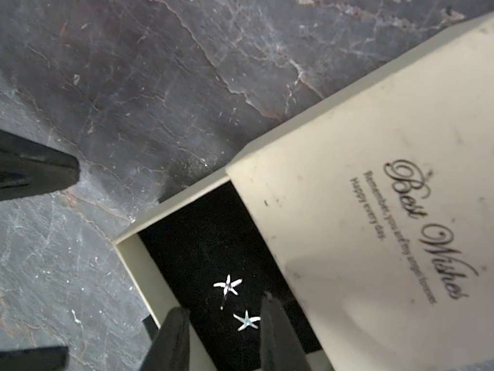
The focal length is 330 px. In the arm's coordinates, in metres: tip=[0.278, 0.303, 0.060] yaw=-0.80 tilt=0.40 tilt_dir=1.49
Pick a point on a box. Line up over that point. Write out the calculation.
Box: pixel (421, 197)
Spot straight below the gripper: (242, 278)
Offset right in the image ≈ 0.052 m
Offset up in the image ≈ 0.039 m
Image right, in the arm's axes = (cos(yaw), sin(yaw)) = (cos(-0.80), sin(-0.80)) = (0.697, -0.717)
Image up, in the arm's axes = (-sin(yaw), cos(yaw)) = (0.717, 0.697)
Move = offset right * image right + offset up * image up = 0.052 * (0.697, -0.717) + 0.039 * (0.717, 0.697) = (0.064, -0.010) m
Goal = tip + move = (0.278, 0.303) + (0.064, -0.010) = (0.342, 0.293) m
Distance to move = sqrt(0.064^2 + (-0.010)^2) = 0.065 m
Already lined up (within 0.02 m)? 0.065 >= 0.02, so no
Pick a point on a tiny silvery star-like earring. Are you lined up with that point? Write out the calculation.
Tiny silvery star-like earring: pixel (228, 285)
Spot straight below the gripper: (242, 278)
Offset right in the image ≈ -0.006 m
Offset up in the image ≈ -0.004 m
Image right, in the arm's axes = (cos(yaw), sin(yaw)) = (cos(-0.80), sin(-0.80)) = (0.697, -0.717)
Image up, in the arm's axes = (-sin(yaw), cos(yaw)) = (0.717, 0.697)
Move = offset right * image right + offset up * image up = -0.006 * (0.697, -0.717) + (-0.004) * (0.717, 0.697) = (-0.007, 0.002) m
Goal = tip + move = (0.278, 0.303) + (-0.007, 0.002) = (0.271, 0.305) m
Distance to move = sqrt((-0.007)^2 + 0.002^2) = 0.007 m
Lined up (within 0.02 m)? 0.007 < 0.02, so yes
